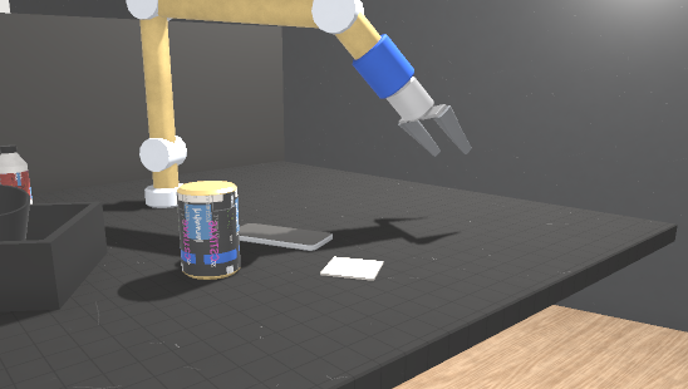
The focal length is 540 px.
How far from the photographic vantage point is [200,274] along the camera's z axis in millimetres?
627

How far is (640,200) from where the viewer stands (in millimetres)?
2496

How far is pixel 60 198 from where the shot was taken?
107.9 centimetres

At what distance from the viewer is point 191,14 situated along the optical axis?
2.987ft

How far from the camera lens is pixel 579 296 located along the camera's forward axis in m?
2.684

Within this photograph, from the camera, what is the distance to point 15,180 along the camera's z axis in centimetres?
96.9

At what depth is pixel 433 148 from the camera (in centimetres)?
94.4

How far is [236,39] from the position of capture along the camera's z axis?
57.04 inches

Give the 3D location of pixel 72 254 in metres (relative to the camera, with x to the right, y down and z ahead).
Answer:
(-0.314, 0.068, 0.582)

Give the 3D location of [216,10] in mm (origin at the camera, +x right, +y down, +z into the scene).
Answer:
(-212, -303, 882)

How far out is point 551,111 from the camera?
2608 millimetres
